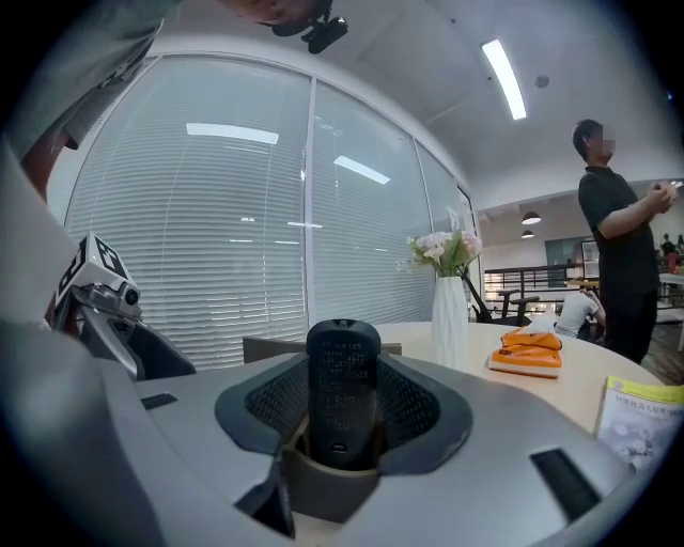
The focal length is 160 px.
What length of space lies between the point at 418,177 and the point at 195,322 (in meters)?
1.771

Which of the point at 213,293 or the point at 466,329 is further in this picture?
the point at 213,293

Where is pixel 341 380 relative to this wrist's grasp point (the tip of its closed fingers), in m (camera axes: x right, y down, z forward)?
(0.005, 0.014, -0.014)

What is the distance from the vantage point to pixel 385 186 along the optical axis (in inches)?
38.21

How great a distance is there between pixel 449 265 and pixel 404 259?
78.2cm

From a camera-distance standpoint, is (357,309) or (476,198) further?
(476,198)

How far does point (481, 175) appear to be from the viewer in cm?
222.9

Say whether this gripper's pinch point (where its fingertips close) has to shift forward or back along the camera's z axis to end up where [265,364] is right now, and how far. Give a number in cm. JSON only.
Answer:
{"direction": "back", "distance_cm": 3.2}

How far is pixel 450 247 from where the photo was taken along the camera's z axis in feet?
0.843

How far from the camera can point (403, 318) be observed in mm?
990

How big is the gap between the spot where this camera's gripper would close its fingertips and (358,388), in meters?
0.029

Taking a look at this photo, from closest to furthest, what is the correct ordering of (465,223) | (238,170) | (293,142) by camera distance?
(238,170) → (293,142) → (465,223)

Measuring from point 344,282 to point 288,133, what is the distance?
31.39 inches

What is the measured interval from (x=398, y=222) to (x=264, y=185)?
81.0 cm

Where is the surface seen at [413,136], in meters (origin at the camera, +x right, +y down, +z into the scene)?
(0.718, -1.453, 1.302)

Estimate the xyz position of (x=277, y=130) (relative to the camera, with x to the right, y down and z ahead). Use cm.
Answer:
(-32.1, -69.8, 59.3)

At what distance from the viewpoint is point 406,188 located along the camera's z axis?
111.6 centimetres

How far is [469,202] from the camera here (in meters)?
2.453

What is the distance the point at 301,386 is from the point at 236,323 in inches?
21.74

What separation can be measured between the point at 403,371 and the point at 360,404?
4.7cm

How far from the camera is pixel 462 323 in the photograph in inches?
10.05

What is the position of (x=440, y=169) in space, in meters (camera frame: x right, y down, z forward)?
(1.217, -1.339, 1.645)

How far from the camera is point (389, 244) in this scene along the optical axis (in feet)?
3.115

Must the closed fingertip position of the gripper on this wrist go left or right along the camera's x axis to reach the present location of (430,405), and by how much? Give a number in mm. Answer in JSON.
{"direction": "right", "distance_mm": 39}

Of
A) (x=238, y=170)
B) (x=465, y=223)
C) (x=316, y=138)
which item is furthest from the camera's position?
(x=465, y=223)

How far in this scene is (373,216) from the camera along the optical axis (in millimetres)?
886

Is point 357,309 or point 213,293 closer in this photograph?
point 213,293
